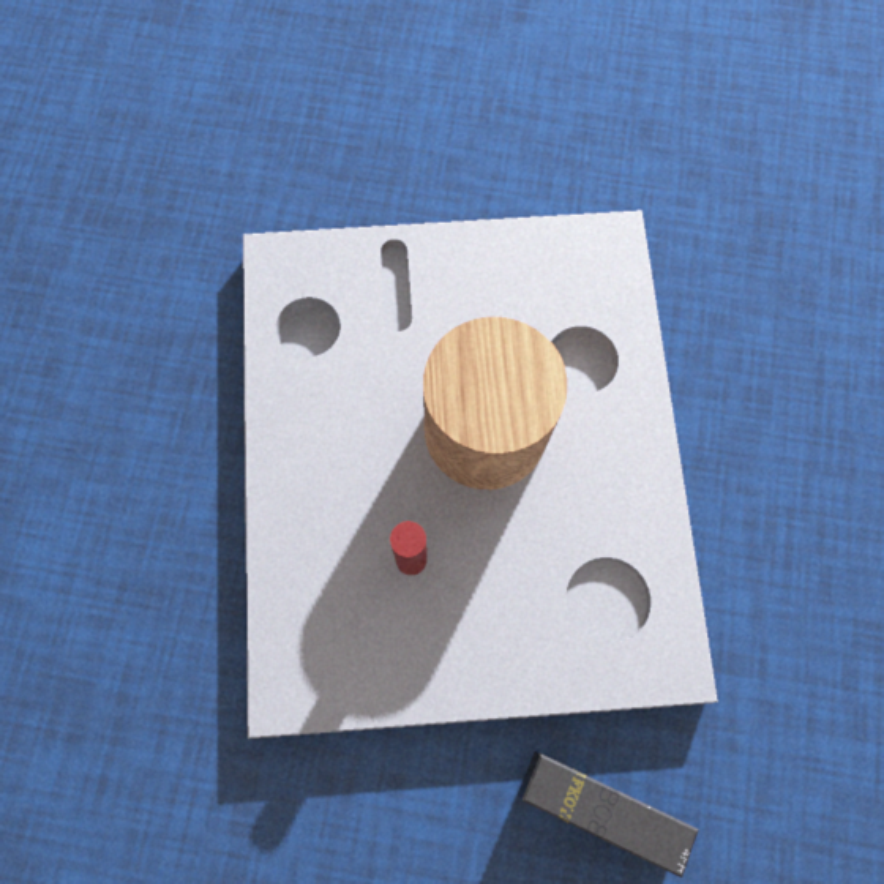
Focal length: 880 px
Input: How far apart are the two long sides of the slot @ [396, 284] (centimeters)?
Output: 1
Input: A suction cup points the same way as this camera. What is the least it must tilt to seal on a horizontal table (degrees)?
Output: 16
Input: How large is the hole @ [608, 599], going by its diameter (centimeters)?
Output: 3
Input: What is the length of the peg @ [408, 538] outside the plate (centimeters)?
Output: 4
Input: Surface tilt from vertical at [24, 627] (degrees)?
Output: 90
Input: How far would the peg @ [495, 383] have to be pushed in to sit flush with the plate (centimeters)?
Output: 5
